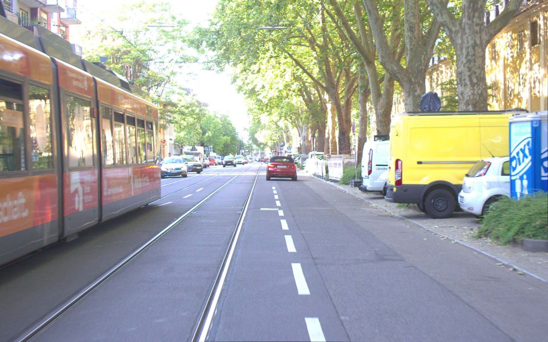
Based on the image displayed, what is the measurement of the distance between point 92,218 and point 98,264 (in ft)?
7.62

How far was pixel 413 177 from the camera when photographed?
75.9 ft

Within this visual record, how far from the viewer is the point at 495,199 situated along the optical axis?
20560 millimetres

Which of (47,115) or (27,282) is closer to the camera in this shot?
(27,282)

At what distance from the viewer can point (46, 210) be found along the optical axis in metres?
12.9

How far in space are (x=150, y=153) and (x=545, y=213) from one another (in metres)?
11.4

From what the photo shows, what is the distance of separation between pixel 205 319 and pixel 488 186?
1264 cm

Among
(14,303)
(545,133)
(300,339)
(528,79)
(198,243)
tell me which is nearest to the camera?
(300,339)

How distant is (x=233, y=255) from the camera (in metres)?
14.9

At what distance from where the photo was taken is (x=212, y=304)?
10.1 m

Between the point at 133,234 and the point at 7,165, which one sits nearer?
the point at 7,165

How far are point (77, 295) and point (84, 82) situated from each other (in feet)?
19.2

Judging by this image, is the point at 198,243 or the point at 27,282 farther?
the point at 198,243

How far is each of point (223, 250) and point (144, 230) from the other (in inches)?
174

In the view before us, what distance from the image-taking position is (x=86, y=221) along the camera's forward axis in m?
15.5

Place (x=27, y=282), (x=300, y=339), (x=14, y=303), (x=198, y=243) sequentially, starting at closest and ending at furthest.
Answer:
(x=300, y=339)
(x=14, y=303)
(x=27, y=282)
(x=198, y=243)

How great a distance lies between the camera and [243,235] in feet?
61.2

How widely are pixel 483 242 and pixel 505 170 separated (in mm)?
4228

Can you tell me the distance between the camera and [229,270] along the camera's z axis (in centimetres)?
1331

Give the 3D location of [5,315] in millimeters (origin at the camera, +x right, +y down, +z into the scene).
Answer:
(-2612, 1441, 9577)

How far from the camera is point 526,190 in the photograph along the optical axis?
757 inches

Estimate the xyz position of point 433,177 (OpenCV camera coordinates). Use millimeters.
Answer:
(3812, 232, 23087)

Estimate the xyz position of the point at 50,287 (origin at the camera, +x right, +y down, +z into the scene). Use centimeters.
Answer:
(-260, 140, 1147)
